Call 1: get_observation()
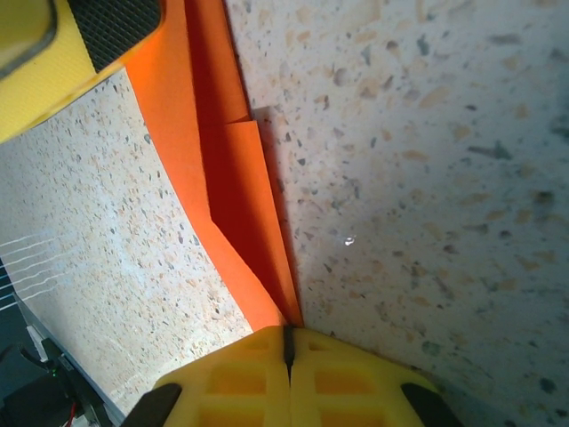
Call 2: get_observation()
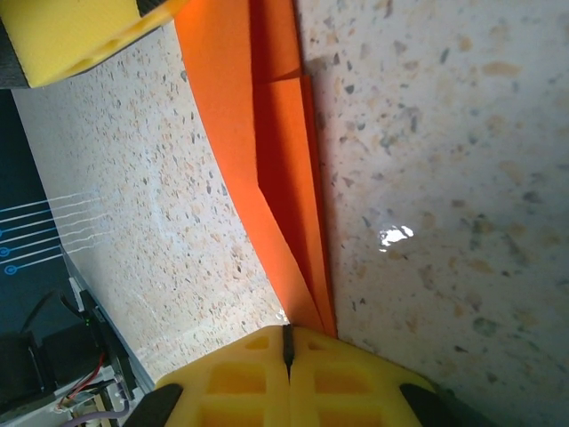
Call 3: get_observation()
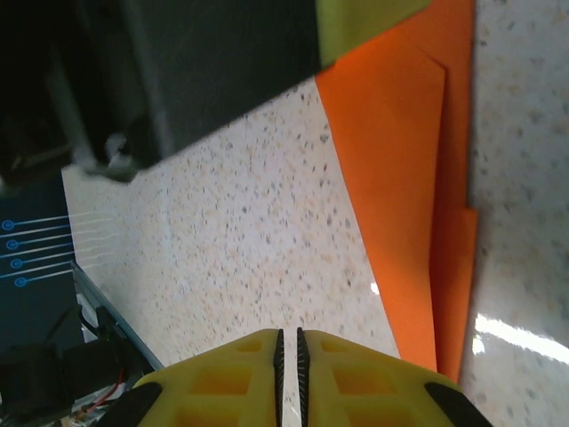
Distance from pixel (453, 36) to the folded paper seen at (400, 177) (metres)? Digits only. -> 0.044
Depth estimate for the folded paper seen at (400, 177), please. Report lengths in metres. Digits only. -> 0.119
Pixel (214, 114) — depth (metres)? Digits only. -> 0.065
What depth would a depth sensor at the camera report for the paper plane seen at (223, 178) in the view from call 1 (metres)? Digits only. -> 0.084
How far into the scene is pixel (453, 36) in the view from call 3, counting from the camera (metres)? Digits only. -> 0.099
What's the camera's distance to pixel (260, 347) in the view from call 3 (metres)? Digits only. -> 0.077
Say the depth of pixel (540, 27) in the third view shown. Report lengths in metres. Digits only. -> 0.085
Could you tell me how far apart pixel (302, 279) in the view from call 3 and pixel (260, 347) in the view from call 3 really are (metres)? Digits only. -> 0.093
